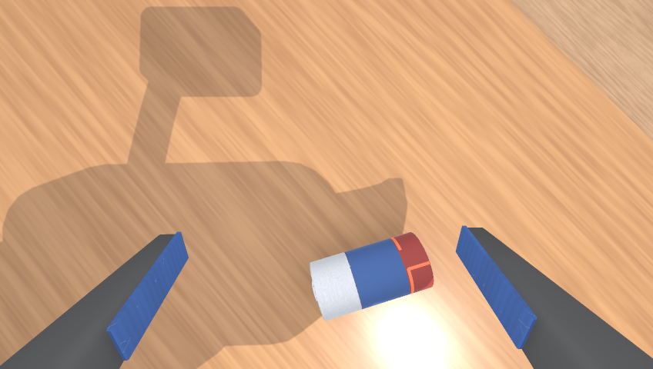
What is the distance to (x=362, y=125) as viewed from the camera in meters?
0.153

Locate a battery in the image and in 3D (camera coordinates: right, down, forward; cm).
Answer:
(370, 275), at (1.8, 3.8, 12.0)

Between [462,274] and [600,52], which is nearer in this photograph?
[462,274]

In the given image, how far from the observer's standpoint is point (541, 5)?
0.940 meters

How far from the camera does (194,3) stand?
0.160 meters

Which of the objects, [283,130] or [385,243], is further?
[283,130]

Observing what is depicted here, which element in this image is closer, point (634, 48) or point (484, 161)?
point (484, 161)

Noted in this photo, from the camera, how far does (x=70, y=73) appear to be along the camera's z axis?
0.505 feet

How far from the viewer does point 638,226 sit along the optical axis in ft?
0.492

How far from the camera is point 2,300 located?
140 mm

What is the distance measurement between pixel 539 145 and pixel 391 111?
3.20 inches

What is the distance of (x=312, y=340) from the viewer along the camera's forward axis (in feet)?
0.462

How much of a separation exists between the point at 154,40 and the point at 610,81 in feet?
4.195

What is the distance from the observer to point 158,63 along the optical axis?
0.155 metres

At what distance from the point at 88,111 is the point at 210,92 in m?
0.065

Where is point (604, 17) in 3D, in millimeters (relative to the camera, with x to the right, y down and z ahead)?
(912, -549, 939)

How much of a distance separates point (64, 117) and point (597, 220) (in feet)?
0.936

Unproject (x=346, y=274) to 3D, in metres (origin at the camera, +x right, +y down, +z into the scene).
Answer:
(0.009, 0.038, 0.121)
